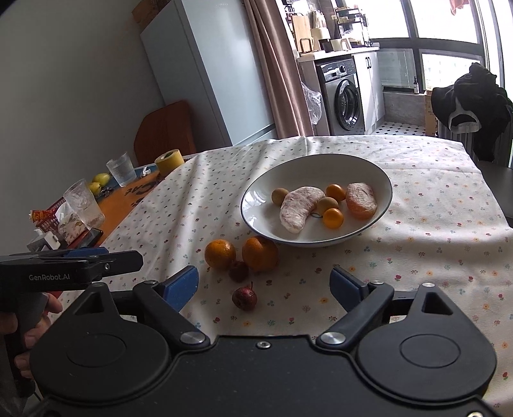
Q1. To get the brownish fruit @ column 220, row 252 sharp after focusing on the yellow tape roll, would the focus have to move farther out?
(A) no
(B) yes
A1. (A) no

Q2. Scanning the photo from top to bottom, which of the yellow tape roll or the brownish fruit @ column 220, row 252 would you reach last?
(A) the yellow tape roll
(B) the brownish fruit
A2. (B) the brownish fruit

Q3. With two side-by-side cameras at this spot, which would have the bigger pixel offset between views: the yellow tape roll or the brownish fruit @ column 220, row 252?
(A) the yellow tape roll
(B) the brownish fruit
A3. (B) the brownish fruit

